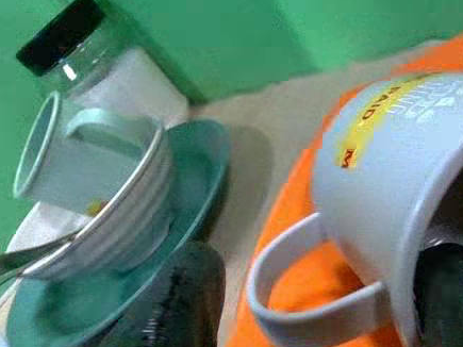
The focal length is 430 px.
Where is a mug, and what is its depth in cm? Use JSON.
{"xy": [81, 154], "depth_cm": 29.1}
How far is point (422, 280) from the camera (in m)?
0.088
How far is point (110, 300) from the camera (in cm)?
32.4
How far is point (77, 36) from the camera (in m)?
0.398
